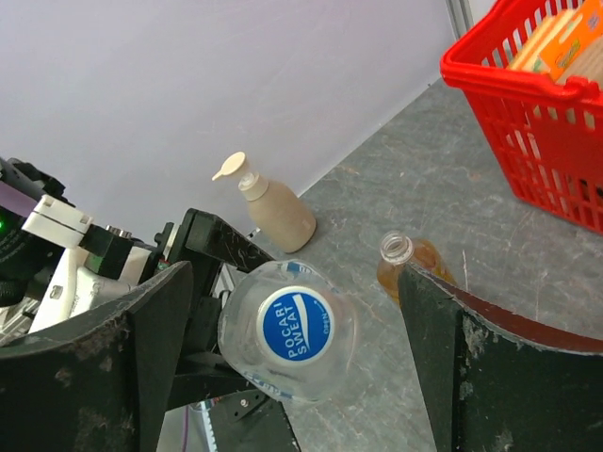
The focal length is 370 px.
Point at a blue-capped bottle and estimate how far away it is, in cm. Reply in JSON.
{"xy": [287, 327], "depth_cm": 14.1}
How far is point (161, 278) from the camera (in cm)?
12.5
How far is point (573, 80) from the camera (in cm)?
27.0
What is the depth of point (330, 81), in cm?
75.6
